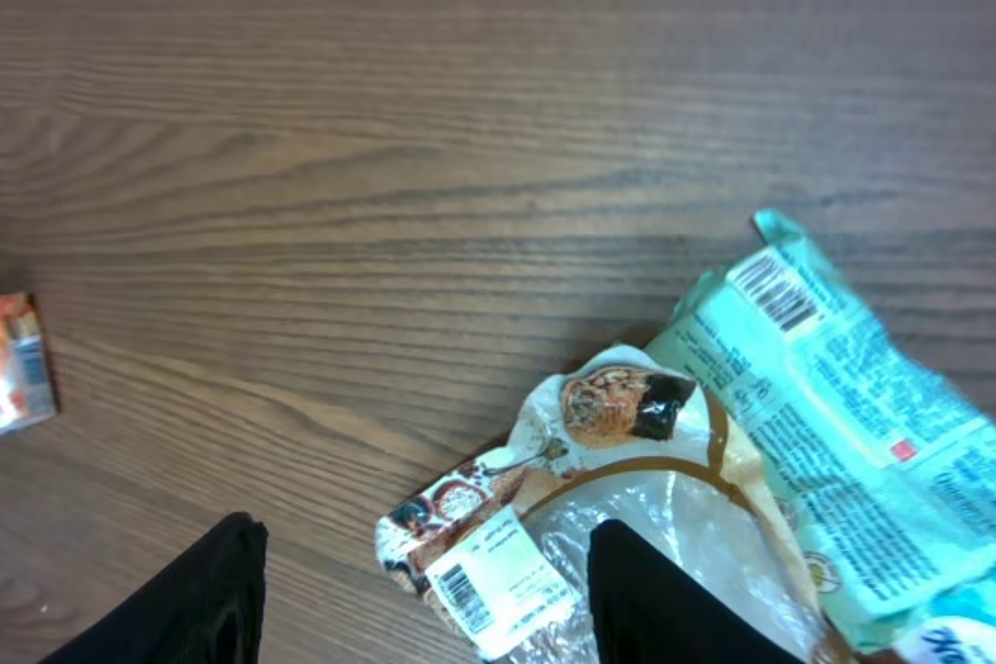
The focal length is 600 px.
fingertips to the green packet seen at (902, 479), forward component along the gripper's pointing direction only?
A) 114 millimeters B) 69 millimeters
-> B)
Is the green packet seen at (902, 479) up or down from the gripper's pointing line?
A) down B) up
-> A)
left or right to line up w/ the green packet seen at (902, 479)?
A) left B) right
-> B)
